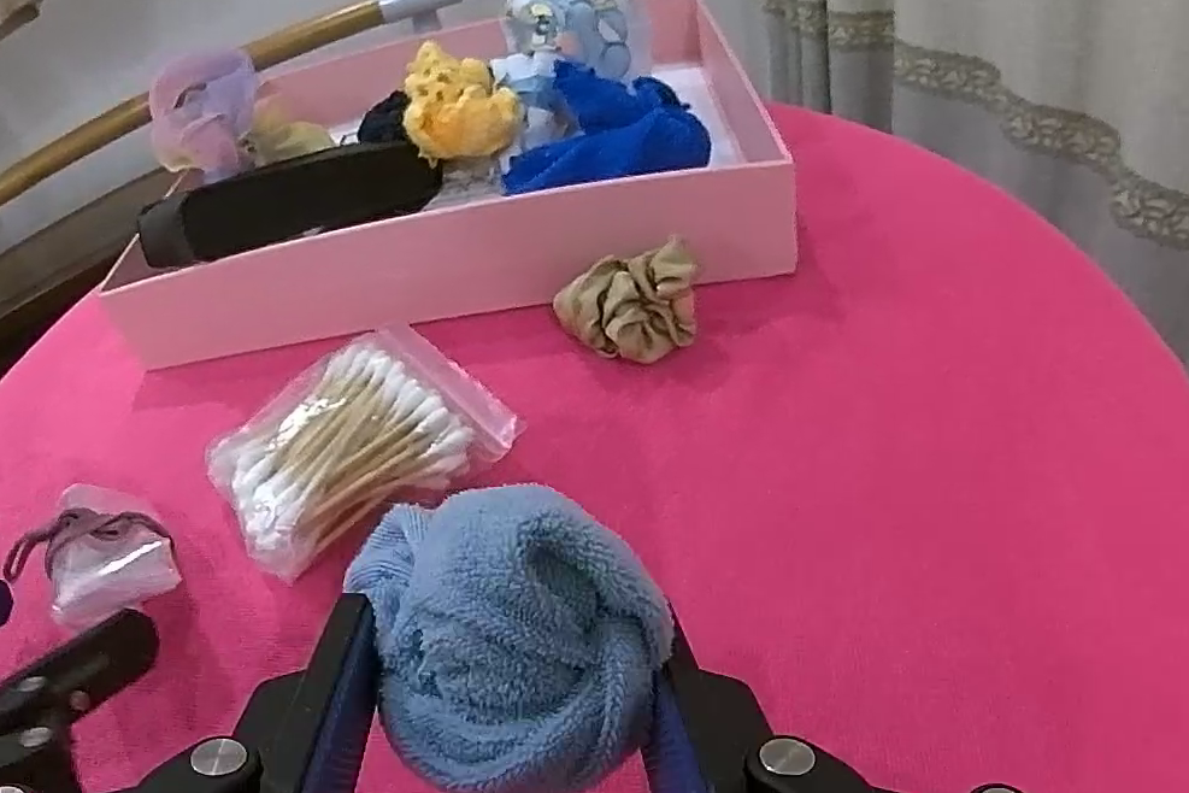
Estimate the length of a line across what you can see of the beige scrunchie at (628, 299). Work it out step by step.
Physical span ≈ 3.7 cm
Edges: (616, 258), (647, 364)
Span in the image = √((647 − 616)² + (364 − 258)²) = 110 px
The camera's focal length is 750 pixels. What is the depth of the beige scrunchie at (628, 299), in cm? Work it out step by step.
Depth = focal length × physical span / span in the image = 750 × 3.7 / 110 = 25.2 cm
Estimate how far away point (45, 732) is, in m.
0.122
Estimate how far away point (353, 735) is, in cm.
9.4
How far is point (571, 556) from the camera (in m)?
0.103
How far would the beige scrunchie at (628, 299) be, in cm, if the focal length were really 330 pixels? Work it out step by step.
Depth = focal length × physical span / span in the image = 330 × 3.7 / 110 = 11.1 cm
